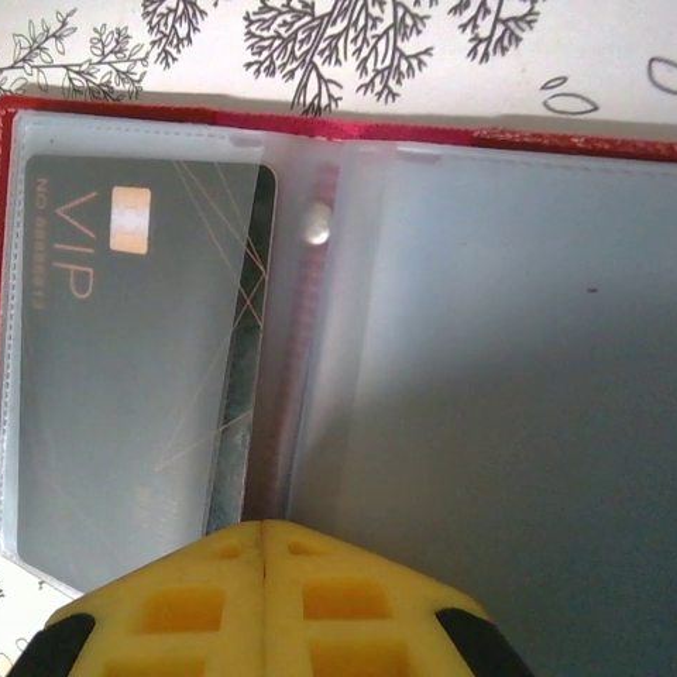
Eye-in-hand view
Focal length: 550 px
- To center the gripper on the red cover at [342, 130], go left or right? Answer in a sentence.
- With respect to the fingers, the red cover at [342, 130] is located on the right.
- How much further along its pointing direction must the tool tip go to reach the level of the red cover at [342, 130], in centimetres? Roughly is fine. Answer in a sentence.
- The forward offset of the red cover at [342, 130] from the gripper's fingertips along the tool axis is 2 centimetres.
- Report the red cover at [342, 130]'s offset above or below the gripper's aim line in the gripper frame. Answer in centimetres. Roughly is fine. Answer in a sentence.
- In the tool frame, the vertical correction needed to align with the red cover at [342, 130] is 6 centimetres up.
